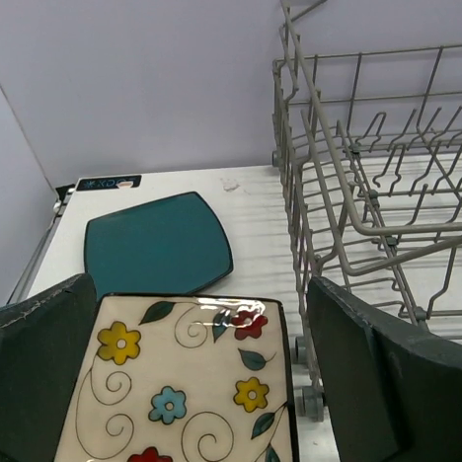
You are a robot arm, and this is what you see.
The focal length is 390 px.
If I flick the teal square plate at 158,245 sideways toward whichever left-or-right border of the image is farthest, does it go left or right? right
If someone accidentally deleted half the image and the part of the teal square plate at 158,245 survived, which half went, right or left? right
